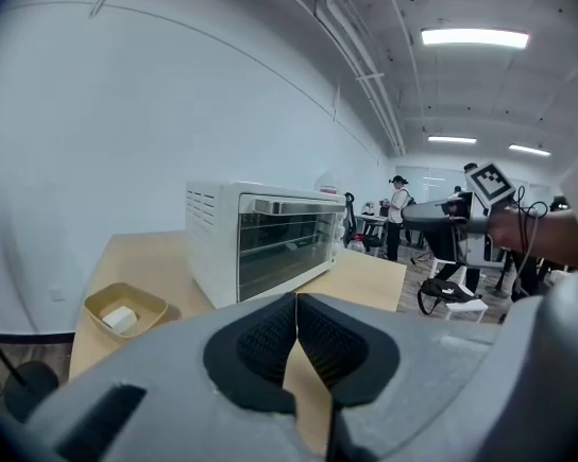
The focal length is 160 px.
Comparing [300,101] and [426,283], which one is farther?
[300,101]

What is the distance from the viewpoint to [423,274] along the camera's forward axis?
214.9 centimetres

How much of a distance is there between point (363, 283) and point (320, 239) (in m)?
0.212

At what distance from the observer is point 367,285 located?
0.490 m

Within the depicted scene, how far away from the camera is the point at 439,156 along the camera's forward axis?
3.439 meters

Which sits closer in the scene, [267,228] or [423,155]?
[267,228]

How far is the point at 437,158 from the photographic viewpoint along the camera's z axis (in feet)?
11.466

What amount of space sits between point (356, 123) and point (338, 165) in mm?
1116

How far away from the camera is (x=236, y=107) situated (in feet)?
3.179

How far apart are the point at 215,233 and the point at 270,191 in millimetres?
118

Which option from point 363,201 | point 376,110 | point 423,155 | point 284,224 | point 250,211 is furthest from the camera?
point 423,155

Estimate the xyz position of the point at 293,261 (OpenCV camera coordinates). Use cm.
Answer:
(1.2, 8.0, 41.4)

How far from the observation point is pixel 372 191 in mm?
3562

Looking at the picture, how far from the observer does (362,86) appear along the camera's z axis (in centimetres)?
168.1

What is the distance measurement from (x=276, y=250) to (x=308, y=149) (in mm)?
1618

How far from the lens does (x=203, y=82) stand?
2.431 feet

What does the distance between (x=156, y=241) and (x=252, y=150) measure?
0.942m

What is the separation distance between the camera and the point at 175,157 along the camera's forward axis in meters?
0.802

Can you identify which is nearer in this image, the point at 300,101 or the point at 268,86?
the point at 268,86

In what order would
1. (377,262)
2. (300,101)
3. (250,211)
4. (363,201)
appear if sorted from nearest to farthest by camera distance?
(250,211), (377,262), (300,101), (363,201)

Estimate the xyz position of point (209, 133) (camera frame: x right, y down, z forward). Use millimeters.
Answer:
(-538, -644, 901)

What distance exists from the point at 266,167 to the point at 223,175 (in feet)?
1.314

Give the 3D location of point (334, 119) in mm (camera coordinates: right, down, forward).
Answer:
(629, -1560, 1886)
